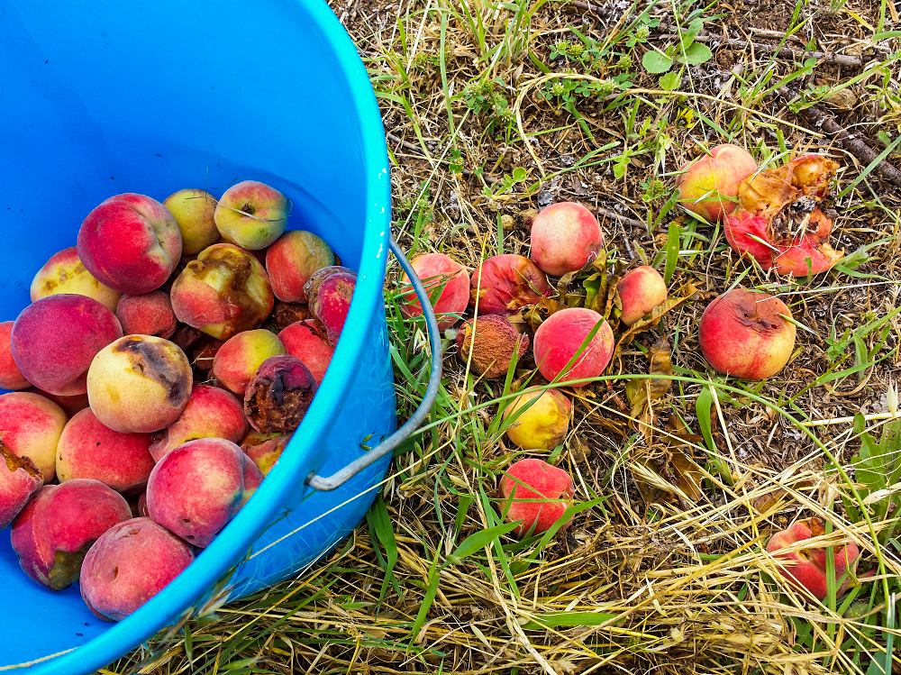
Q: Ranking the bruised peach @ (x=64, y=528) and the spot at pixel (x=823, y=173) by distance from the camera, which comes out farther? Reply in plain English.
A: In this photo, of the bruised peach @ (x=64, y=528) and the spot at pixel (x=823, y=173), the more distant one is the spot at pixel (x=823, y=173).
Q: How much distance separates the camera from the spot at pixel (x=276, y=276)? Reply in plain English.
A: From the lens, the spot at pixel (x=276, y=276) is about 51.7 cm away.
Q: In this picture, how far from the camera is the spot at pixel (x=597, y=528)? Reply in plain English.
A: Looking through the camera, the spot at pixel (x=597, y=528) is about 54.5 cm away.
